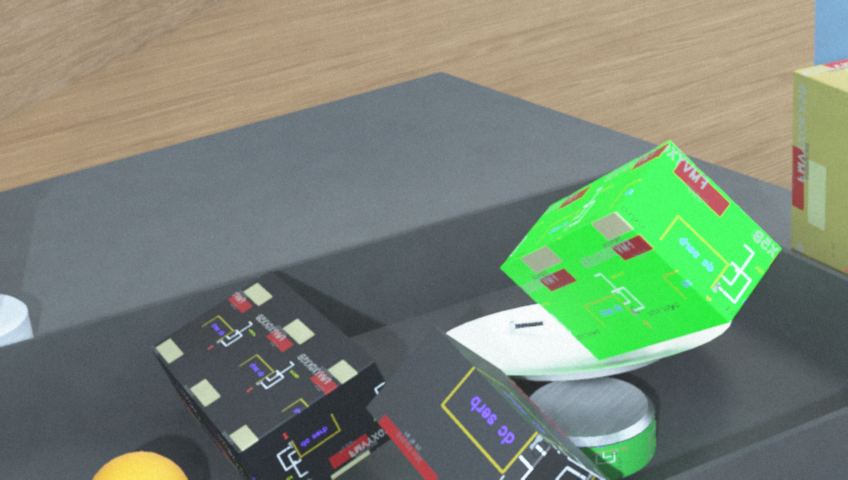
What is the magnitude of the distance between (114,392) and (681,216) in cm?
44.1

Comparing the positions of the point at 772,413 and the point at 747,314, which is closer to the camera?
the point at 772,413

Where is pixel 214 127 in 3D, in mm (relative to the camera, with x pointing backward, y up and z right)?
(-3751, 300, -559)

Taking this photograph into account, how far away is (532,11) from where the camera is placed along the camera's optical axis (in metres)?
4.591

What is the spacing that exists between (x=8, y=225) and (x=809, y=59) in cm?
288.6

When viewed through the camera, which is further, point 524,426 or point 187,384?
point 187,384

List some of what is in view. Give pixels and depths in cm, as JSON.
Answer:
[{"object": "box", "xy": [642, 256], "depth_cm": 80.2}]

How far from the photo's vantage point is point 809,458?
78.3 cm

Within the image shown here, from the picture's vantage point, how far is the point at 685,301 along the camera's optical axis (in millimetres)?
809

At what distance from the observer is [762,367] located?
0.987 metres

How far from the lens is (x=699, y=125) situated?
3.416 m

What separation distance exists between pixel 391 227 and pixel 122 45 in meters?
3.398

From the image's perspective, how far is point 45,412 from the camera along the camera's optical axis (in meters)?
0.988

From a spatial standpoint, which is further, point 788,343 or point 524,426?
point 788,343

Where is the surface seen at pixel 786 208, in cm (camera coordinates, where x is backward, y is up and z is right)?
(-125.2, 2.8, 32.3)

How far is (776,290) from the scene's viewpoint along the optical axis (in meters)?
1.009

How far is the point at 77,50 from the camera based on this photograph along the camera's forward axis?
14.066ft

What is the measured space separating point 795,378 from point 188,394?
41.3 centimetres
